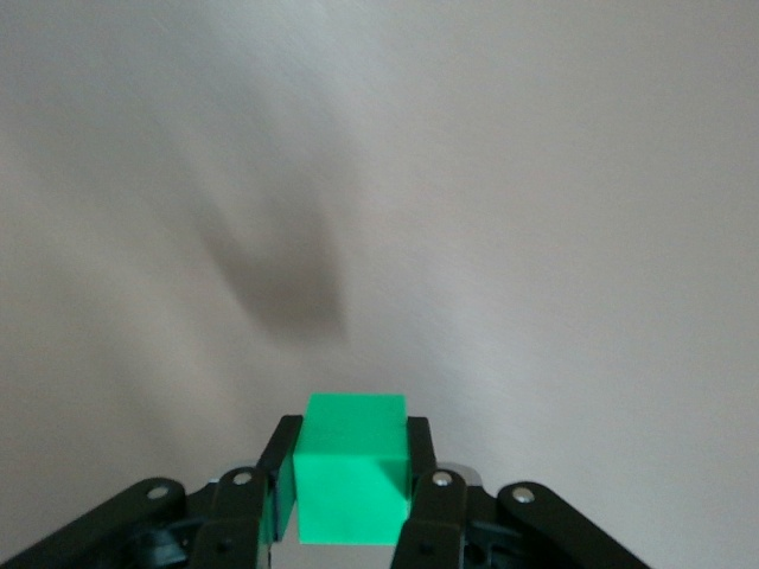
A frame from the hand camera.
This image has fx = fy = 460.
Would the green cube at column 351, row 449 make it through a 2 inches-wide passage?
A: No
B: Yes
B: Yes
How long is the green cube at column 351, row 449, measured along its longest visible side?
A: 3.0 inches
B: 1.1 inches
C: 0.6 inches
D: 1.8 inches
D: 1.8 inches
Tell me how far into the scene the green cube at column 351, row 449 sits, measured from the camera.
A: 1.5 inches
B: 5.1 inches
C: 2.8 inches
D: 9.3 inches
B: 5.1 inches
